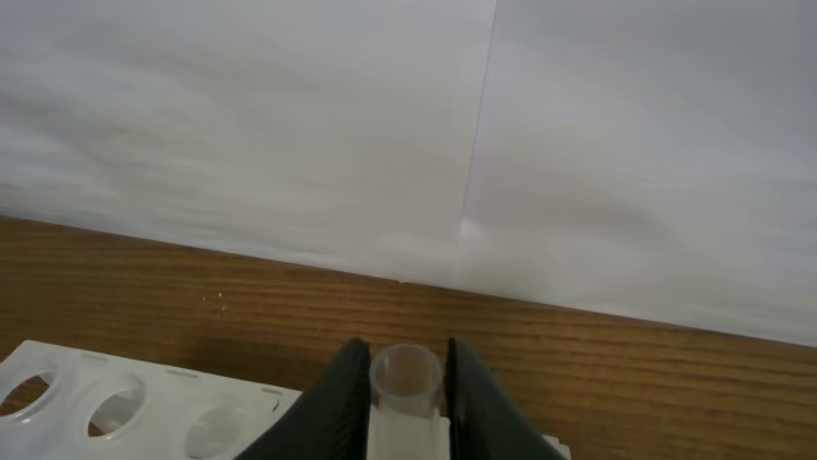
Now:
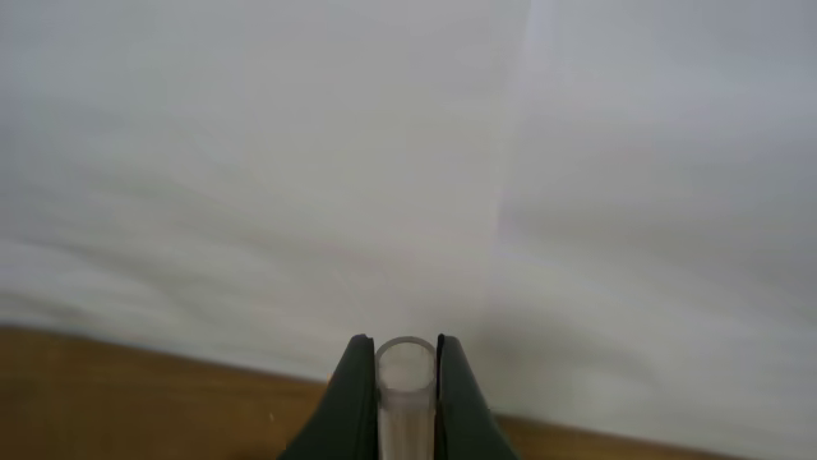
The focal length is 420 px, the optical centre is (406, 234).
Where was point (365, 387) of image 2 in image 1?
on the gripper
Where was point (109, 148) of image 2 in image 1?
out of view
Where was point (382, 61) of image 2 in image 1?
out of view
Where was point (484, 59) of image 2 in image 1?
out of view
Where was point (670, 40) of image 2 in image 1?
out of view
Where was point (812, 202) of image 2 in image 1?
out of view
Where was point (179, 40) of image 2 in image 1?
out of view
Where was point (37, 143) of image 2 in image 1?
out of view
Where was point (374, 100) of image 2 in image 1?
out of view
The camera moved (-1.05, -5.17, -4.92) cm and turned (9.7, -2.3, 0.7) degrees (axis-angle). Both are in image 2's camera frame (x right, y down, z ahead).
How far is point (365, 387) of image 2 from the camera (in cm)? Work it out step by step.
Match in image 1: it moves with the camera, so can't triangulate
Estimated depth ≈ 6.8 cm
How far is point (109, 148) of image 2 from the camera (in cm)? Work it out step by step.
Match in image 1: out of view, so can't triangulate
Estimated depth ≈ 27.5 cm
